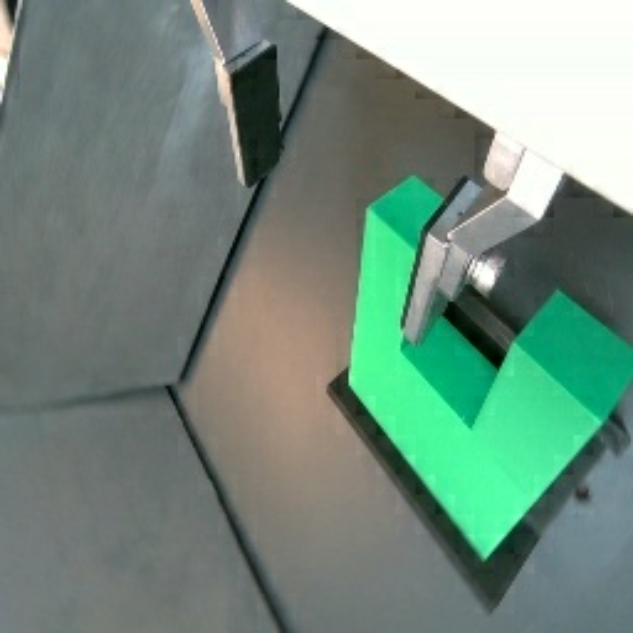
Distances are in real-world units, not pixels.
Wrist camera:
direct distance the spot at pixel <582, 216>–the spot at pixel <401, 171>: 0.105 meters
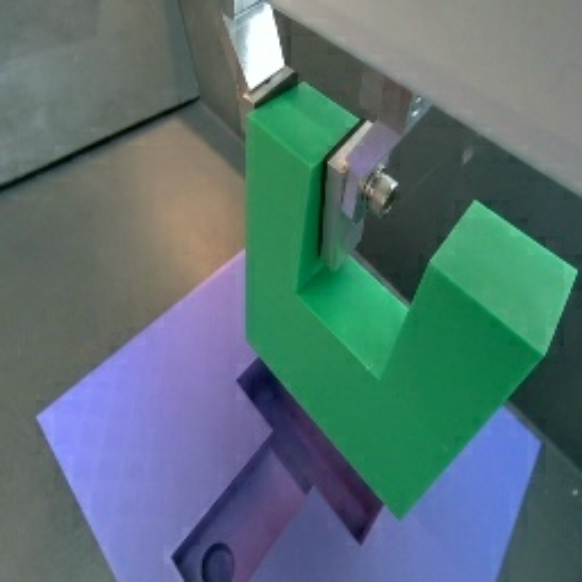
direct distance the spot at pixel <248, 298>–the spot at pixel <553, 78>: 0.130 meters
